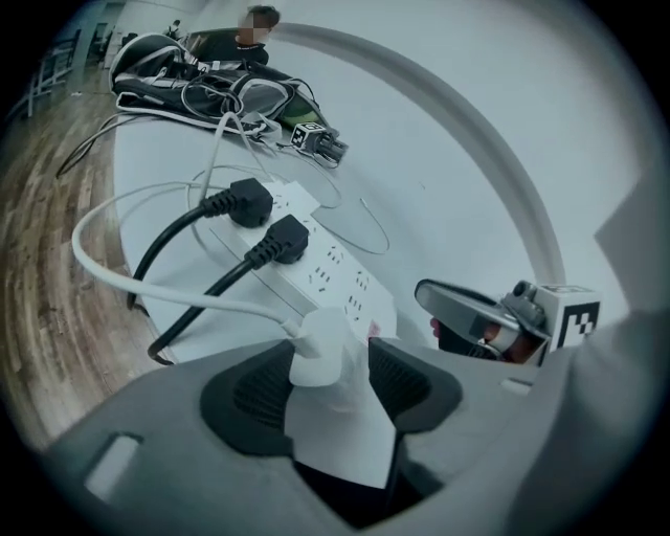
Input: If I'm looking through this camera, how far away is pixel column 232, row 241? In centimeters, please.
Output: 11.4
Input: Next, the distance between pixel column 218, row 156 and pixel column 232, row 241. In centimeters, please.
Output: 18.0
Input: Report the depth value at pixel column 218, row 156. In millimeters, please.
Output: 175
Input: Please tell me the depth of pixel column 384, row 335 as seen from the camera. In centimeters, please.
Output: 15.2
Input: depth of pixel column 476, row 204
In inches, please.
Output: 27.8
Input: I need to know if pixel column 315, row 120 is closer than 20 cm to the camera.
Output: No.
